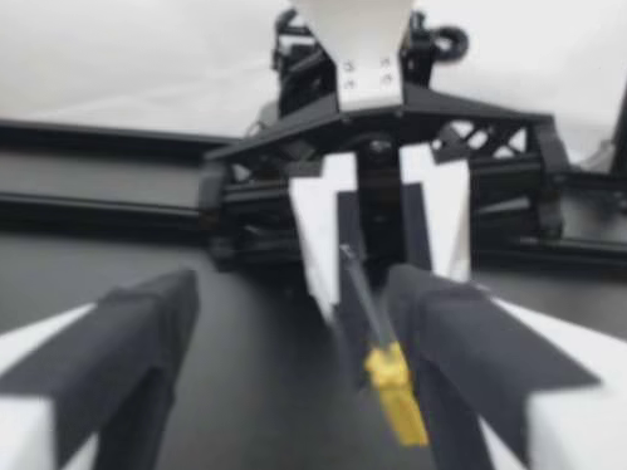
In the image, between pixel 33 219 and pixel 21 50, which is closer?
pixel 33 219

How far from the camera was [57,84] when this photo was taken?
2.850 feet

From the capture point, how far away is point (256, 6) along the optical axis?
860 mm

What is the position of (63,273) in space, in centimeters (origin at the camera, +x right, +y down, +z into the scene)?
(-19.1, 2.9, 61.2)

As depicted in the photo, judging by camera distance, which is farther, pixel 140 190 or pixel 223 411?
pixel 140 190

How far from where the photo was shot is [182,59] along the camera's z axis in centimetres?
88.3

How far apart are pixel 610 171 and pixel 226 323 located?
45.7 cm

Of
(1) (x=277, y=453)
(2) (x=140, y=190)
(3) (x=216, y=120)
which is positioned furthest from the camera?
(3) (x=216, y=120)

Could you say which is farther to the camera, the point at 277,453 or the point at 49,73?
the point at 49,73

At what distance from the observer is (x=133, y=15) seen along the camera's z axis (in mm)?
849

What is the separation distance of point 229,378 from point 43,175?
347 millimetres

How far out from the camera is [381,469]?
46.1cm

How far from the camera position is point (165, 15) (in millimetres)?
855

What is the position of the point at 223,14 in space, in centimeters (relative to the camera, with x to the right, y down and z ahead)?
(-9.7, -23.7, 86.3)

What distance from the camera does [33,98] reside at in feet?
2.850

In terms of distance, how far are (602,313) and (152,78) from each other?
53.6 cm

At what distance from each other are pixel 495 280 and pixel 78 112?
19.76 inches

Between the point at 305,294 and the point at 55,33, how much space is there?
17.12 inches

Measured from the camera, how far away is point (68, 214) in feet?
2.237

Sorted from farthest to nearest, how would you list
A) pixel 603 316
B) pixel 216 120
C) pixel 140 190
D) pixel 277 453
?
pixel 216 120 → pixel 140 190 → pixel 603 316 → pixel 277 453

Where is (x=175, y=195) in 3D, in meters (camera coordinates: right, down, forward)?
(-0.128, -0.037, 0.743)

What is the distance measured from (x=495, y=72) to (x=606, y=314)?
31.5cm

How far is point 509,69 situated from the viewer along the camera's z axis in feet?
2.719
